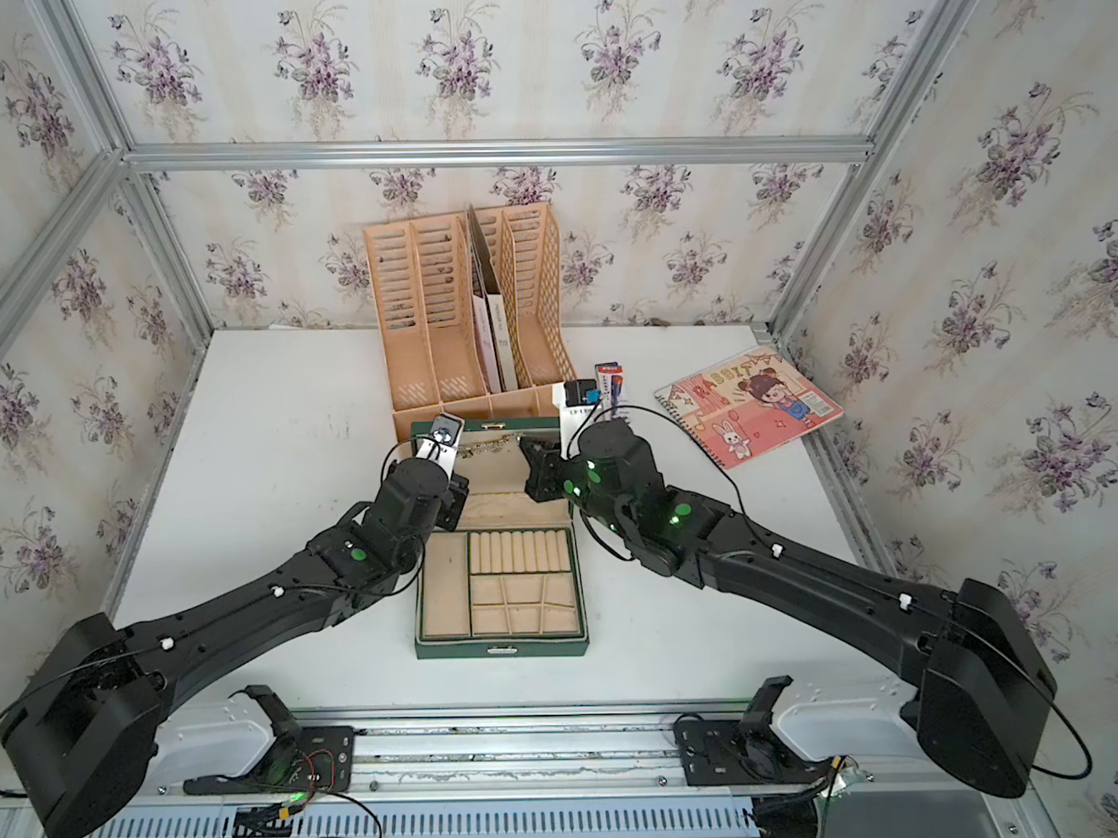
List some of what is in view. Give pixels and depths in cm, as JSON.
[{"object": "pink cartoon spiral notebook", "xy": [746, 408], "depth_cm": 110.3}, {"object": "books in file organizer", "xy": [495, 309], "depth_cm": 86.8}]
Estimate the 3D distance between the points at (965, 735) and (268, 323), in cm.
118.4
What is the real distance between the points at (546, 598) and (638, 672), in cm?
15.9
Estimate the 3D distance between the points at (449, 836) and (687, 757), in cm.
30.2
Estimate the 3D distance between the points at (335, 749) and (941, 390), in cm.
97.3
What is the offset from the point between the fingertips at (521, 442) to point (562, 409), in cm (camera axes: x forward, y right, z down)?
-9.0, 4.0, -4.6
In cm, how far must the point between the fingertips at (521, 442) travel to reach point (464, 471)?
11.7
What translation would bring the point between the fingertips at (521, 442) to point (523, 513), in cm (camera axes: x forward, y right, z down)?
11.3, 1.2, 11.9
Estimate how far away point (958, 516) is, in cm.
85.1
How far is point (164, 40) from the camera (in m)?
0.854
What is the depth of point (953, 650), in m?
0.416
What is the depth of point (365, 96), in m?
0.928
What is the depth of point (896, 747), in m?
0.512
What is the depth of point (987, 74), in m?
0.795
